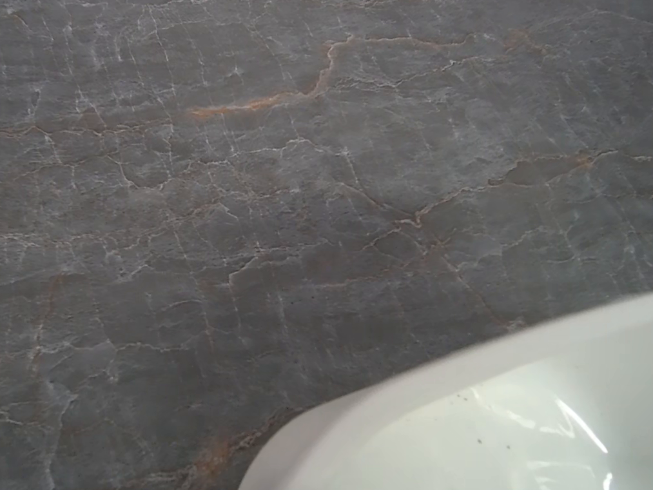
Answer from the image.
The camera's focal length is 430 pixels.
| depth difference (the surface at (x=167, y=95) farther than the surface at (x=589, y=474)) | 2.8 inches |
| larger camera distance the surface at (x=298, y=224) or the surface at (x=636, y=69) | the surface at (x=636, y=69) |
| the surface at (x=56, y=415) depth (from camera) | 6.0 inches |
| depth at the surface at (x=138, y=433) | 6.3 inches |
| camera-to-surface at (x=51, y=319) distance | 6.6 inches |
